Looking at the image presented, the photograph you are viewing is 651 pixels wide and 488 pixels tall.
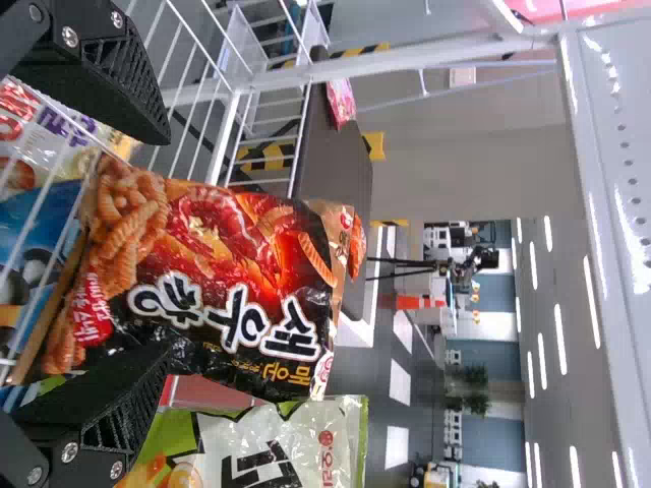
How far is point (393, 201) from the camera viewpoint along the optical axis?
7.344ft

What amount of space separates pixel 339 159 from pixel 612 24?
1099 mm

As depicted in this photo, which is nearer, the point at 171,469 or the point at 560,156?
the point at 171,469

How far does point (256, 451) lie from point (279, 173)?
1.81 metres

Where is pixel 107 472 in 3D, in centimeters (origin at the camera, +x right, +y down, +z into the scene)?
(-5.6, 5.8, 10.0)

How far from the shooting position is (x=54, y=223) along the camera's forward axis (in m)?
0.35

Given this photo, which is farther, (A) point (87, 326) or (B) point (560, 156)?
(B) point (560, 156)

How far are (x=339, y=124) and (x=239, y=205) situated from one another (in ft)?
3.69

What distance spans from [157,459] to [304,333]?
12.2 cm

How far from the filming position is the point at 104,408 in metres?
0.10

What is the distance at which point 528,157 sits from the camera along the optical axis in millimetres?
1766

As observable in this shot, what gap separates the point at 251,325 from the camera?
0.893 ft

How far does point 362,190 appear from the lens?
1.70 m

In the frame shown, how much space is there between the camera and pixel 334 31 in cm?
230.1

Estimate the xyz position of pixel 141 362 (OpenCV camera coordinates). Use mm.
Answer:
(-62, 40, 131)

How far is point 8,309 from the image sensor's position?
32.8 centimetres

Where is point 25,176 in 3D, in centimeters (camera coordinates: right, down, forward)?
(-30.9, -6.7, 40.4)

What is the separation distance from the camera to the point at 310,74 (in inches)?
17.38

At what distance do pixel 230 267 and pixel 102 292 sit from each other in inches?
3.15

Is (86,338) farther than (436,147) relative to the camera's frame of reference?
No

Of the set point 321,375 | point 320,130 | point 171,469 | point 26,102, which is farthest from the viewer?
point 320,130

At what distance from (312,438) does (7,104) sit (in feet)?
1.47

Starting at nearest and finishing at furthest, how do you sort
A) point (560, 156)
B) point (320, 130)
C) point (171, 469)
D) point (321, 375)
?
point (171, 469)
point (321, 375)
point (320, 130)
point (560, 156)
